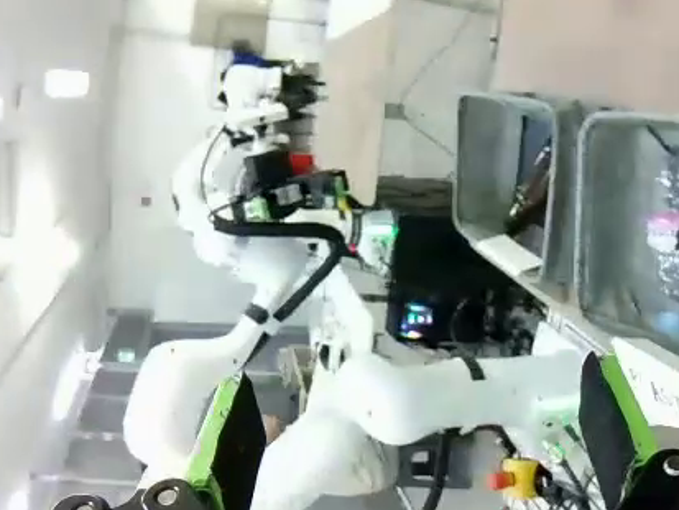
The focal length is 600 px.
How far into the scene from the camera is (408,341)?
282.2 cm

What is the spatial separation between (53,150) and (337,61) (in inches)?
100.63

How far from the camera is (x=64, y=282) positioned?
4.40 m

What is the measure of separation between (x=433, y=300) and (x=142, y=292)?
4.39m

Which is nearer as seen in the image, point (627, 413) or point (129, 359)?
point (627, 413)

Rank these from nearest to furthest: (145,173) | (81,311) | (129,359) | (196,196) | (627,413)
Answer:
(627,413) < (196,196) < (81,311) < (129,359) < (145,173)

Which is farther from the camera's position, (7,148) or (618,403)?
(7,148)

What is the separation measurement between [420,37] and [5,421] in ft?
10.09

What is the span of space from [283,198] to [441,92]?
1655mm

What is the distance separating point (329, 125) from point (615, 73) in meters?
1.99

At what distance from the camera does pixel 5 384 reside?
3158mm

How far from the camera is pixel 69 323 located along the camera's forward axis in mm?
4628

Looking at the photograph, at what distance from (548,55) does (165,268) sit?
583.2cm

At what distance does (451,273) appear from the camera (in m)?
2.06

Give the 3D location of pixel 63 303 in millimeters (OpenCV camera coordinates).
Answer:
(-2208, 390, 4449)

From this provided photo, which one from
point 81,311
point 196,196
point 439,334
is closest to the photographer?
point 196,196

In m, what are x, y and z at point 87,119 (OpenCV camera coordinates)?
(-2.206, -1.156, 4.842)

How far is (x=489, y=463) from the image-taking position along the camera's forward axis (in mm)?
2664

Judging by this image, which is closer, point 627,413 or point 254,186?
point 627,413

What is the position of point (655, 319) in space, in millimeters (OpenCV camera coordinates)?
(331, 71, 572)

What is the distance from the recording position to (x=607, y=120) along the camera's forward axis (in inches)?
21.20

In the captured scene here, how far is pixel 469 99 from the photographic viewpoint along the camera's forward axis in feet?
2.79

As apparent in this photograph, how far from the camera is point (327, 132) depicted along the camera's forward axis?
8.484ft
